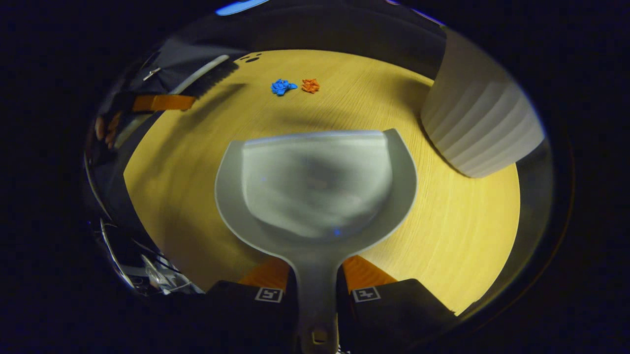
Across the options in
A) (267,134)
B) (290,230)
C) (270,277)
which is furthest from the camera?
(267,134)

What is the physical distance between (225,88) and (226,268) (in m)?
0.434

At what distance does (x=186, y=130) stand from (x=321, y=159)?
1.035 feet

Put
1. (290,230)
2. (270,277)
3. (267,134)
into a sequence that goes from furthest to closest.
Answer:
1. (267,134)
2. (290,230)
3. (270,277)

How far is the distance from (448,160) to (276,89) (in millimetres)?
325

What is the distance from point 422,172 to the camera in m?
0.182

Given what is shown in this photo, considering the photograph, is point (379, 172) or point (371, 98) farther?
point (371, 98)

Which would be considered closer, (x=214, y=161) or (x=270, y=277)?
(x=270, y=277)

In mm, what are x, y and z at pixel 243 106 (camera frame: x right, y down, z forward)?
(-139, -161, 248)

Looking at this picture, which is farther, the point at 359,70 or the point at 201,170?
the point at 359,70

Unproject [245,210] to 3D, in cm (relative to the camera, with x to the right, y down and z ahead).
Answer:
(-7.5, 3.6, 15.5)

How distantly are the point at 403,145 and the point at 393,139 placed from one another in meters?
0.018

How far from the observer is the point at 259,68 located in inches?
12.47

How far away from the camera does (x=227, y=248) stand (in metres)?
0.156

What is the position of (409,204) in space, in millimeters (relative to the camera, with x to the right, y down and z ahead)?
(80, 23, 117)

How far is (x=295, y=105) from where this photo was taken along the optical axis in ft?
0.783

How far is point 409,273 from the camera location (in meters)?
0.133

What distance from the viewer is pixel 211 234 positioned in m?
0.163

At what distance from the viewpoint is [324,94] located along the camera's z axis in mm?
249

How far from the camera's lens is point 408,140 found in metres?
0.203

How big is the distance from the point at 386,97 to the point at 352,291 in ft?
1.092

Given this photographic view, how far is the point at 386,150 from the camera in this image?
168 millimetres

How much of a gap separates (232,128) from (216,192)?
0.511 feet
